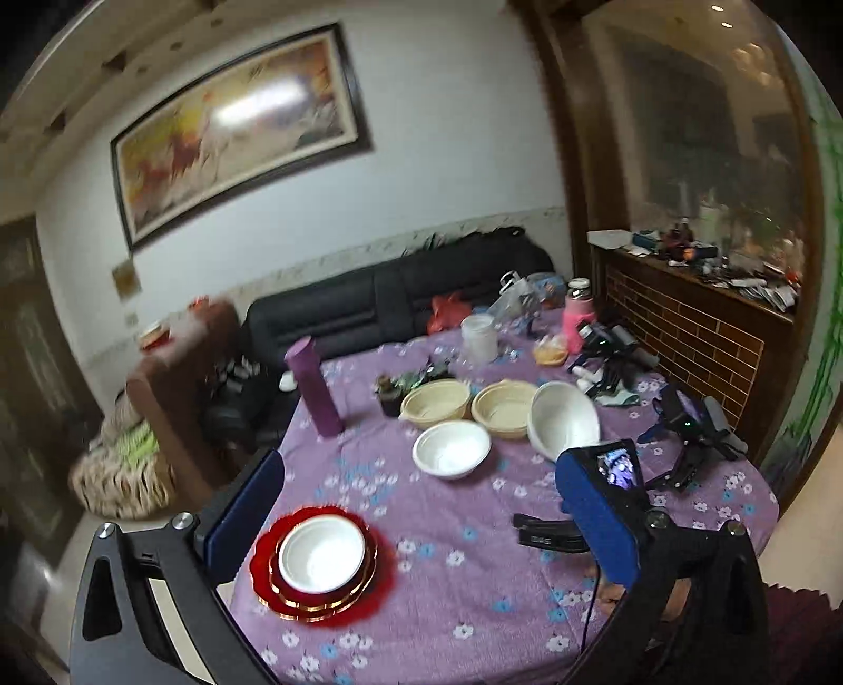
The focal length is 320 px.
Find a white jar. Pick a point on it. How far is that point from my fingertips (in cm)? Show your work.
Where the fingertips would meet: pixel (419, 438), depth ~ 13.1 cm
White jar: pixel (479, 338), depth ~ 79.1 cm
Forward = object depth - fingertip depth = 79.1 - 13.1 = 66.0 cm
Right of the fingertips ~ 14.6 cm
Down from the fingertips ~ -7.5 cm
Total distance = sqrt(forward**2 + right**2 + down**2) = sqrt(66.0**2 + 14.6**2 + (-7.5)**2) = 68.0 cm
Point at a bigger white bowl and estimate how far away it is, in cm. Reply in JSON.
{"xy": [564, 427], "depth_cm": 53.7}
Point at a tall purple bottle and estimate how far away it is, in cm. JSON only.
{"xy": [313, 387], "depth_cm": 63.6}
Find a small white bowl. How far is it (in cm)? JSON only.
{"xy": [322, 553], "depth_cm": 39.6}
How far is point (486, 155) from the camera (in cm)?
172.0
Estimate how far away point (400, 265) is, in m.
1.798
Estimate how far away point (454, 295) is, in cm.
163.9
